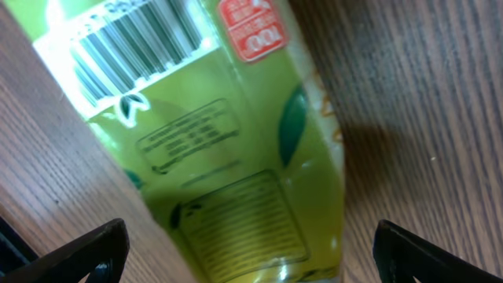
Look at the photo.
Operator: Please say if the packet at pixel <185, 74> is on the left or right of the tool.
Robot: Left
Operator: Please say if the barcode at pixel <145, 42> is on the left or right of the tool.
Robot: Left
